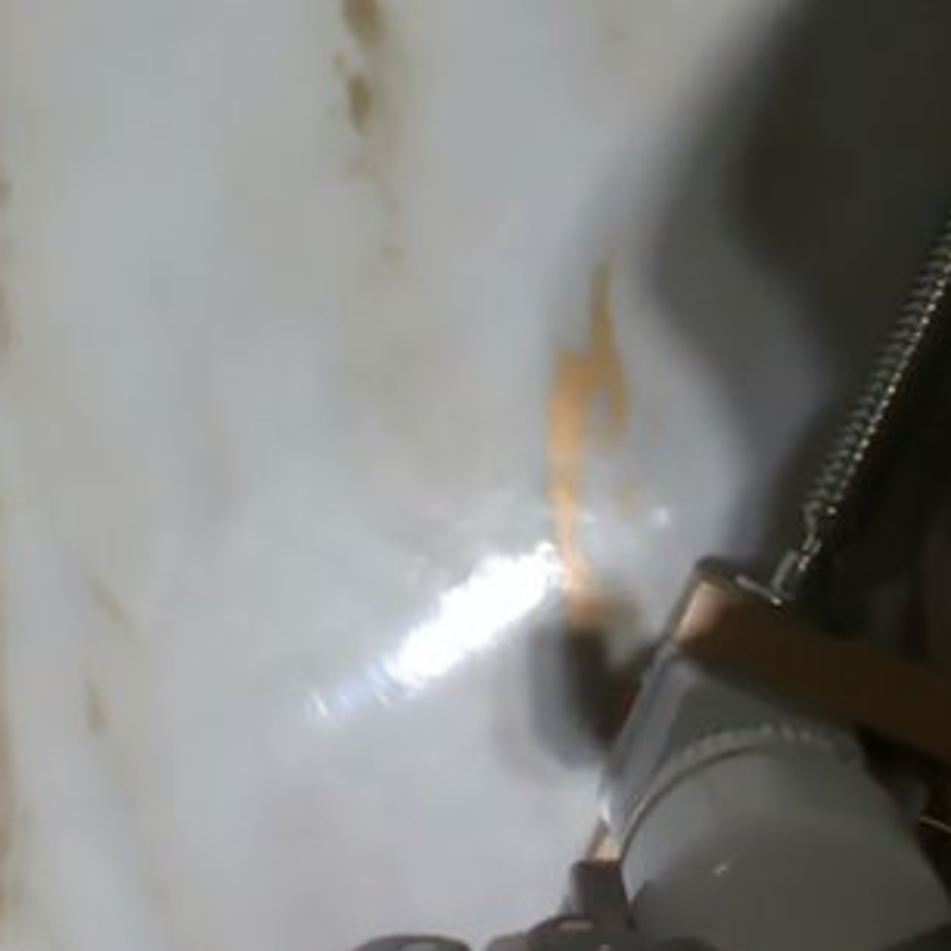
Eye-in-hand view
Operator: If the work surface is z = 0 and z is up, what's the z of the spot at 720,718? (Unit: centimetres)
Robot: 5.1
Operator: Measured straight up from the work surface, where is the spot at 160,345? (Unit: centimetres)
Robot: 0.0
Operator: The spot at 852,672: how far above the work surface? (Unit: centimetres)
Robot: 2.1
